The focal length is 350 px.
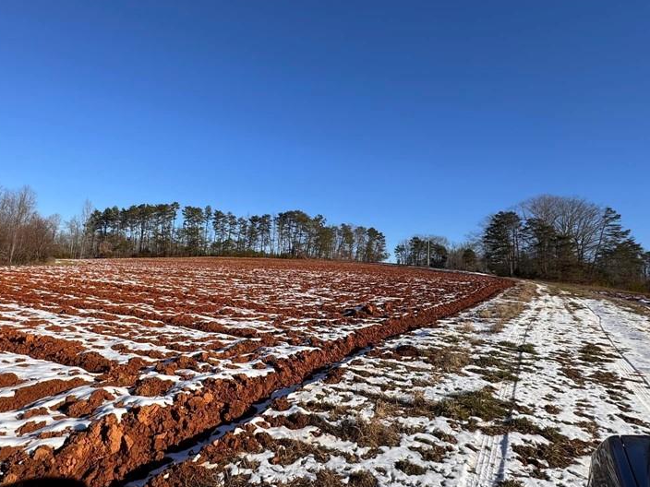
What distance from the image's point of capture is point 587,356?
387 inches

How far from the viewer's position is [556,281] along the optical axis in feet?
155

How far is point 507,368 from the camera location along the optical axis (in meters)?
8.15

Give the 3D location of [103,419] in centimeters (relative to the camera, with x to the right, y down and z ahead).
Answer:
(-287, 227, 422)

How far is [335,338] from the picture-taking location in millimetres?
9353

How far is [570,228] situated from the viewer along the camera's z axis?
196 feet

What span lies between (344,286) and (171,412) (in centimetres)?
2077

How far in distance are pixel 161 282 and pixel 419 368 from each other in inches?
732

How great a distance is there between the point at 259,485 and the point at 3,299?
14.8m

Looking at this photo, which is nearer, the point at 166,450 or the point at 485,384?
the point at 166,450

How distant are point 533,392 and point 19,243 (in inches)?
2102

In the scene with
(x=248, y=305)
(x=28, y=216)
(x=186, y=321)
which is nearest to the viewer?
(x=186, y=321)

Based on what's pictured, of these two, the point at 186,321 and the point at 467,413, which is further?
the point at 186,321

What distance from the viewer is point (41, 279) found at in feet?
64.1

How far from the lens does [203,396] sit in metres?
5.28

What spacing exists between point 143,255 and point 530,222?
234 feet

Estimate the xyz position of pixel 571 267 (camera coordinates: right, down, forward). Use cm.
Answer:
(2920, 293, 4966)

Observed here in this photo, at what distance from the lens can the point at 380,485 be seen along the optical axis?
151 inches

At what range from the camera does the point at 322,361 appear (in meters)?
7.78

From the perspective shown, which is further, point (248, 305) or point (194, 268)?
point (194, 268)

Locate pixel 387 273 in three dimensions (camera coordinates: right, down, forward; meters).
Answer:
(6.55, 3.49, 43.18)

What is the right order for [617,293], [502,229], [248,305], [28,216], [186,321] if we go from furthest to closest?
1. [502,229]
2. [28,216]
3. [617,293]
4. [248,305]
5. [186,321]

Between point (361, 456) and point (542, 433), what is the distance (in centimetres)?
258
